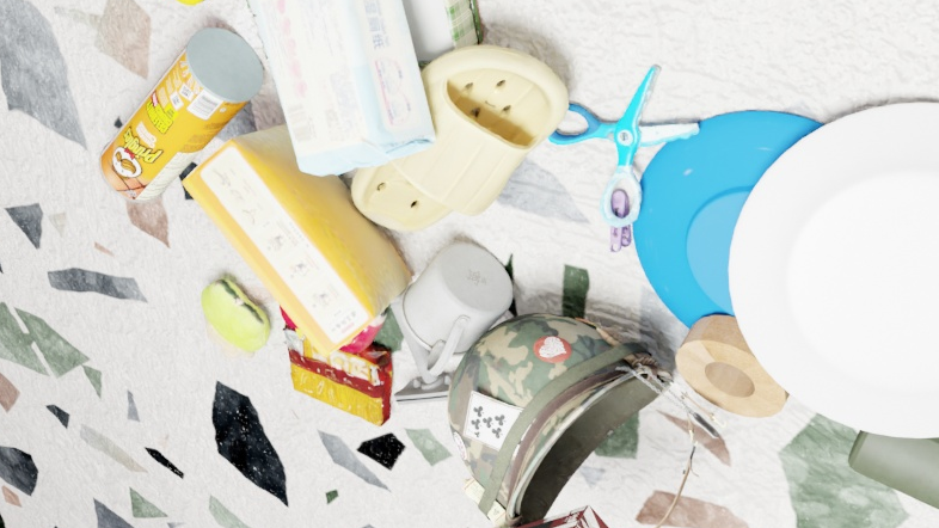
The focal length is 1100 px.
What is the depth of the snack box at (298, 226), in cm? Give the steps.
Edges: (228, 140), (373, 321)
Actual size across the line of sight ≈ 20.8 cm
Size in pixels = √((373 − 228)² + (321 − 140)²) = 232 px
Distance from the camera = focal length × actual size ÷ size in pixels = 1100 × 20.8 ÷ 232 = 98.6 cm
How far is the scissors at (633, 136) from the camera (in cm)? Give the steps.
Edges: (569, 105), (640, 207)
Actual size across the line of sight ≈ 9.6 cm
Size in pixels = √((640 − 569)² + (207 − 105)²) = 124 px
Distance from the camera = focal length × actual size ÷ size in pixels = 1100 × 9.6 ÷ 124 = 85.2 cm
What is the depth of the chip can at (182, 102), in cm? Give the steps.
Edges: (245, 41), (109, 184)
Actual size across the line of sight ≈ 19.0 cm
Size in pixels = √((245 − 109)² + (184 − 41)²) = 197 px
Distance from the camera = focal length × actual size ÷ size in pixels = 1100 × 19.0 ÷ 197 = 106.1 cm
